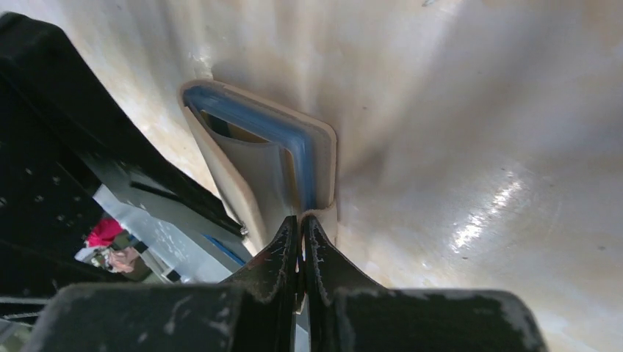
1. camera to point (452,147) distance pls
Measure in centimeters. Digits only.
9.3
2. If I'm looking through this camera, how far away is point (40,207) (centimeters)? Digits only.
13.3
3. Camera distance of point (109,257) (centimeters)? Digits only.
292.8
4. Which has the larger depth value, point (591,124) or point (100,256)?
point (100,256)
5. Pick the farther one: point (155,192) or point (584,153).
point (155,192)
